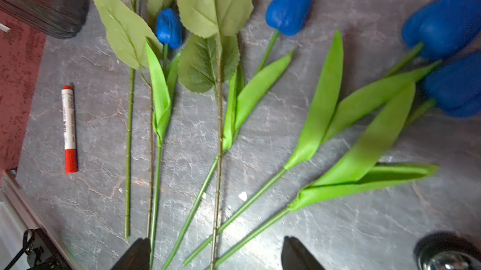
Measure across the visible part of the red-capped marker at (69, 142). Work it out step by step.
Real span ≈ 14.2 cm
Opposite edges: (67, 86), (71, 173)
Apparent span = sqrt((71 - 67)^2 + (173 - 86)^2) = 87 px
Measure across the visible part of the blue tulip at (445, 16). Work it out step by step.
Real span ≈ 3.3 cm
Opposite edges: (435, 0), (465, 46)
Apparent span = sqrt((465 - 435)^2 + (46 - 0)^2) = 55 px
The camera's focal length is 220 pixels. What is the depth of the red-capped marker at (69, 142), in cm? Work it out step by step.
Depth = focal length * real span / apparent span = 220 * 14.2 / 87 = 35.9 cm
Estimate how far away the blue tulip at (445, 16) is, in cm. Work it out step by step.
Depth = focal length * real span / apparent span = 220 * 3.3 / 55 = 13.2 cm
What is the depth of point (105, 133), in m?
0.341
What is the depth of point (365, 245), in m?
0.172
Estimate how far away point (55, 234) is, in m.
0.401
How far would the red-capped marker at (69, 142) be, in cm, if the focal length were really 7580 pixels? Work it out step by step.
Depth = focal length * real span / apparent span = 7580 * 14.2 / 87 = 1237.2 cm
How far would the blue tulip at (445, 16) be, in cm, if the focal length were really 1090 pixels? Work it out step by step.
Depth = focal length * real span / apparent span = 1090 * 3.3 / 55 = 65.4 cm
